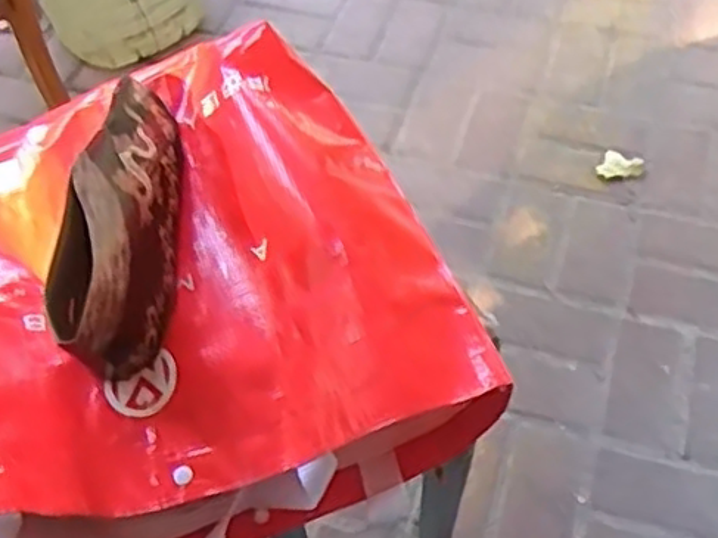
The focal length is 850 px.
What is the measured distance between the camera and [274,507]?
0.547 m

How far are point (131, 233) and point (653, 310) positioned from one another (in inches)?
31.70

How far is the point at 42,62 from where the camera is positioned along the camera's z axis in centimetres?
119.1

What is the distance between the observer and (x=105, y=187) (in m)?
0.536

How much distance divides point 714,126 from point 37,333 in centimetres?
109.2

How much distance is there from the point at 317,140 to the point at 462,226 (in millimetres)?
651

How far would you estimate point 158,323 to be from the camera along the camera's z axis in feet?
1.813

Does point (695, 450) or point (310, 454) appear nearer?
point (310, 454)

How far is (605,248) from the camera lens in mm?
1193

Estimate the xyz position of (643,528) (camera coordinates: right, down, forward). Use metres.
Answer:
(0.328, 0.299, 0.983)

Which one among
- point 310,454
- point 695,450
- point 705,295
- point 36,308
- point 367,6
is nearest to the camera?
point 310,454

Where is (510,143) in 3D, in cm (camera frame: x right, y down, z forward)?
(23.2, -19.1, 130.2)

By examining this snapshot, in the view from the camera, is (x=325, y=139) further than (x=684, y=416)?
No

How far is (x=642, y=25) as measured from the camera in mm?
1412

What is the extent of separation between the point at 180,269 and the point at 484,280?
0.680 meters

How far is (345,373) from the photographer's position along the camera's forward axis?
514mm

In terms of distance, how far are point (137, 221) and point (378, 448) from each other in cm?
21.6

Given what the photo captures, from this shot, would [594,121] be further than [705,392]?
Yes

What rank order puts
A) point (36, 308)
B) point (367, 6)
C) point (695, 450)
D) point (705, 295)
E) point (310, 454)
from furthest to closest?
point (367, 6) → point (705, 295) → point (695, 450) → point (36, 308) → point (310, 454)

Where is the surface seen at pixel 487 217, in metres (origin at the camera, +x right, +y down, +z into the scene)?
(0.186, -0.075, 1.233)

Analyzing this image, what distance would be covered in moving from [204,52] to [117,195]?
0.152 m

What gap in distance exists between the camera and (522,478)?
3.340ft

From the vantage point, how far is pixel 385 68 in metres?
1.398
